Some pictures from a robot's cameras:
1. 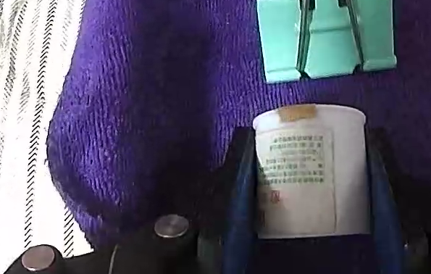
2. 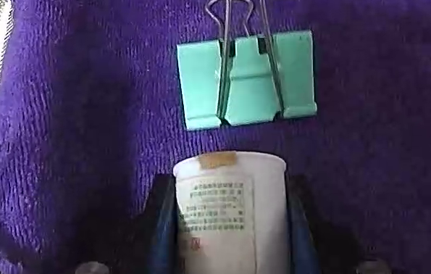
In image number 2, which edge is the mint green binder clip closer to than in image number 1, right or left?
left
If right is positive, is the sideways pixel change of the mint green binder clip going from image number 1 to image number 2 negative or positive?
negative
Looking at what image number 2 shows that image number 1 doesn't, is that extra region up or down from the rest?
up
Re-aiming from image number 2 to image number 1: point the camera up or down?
down
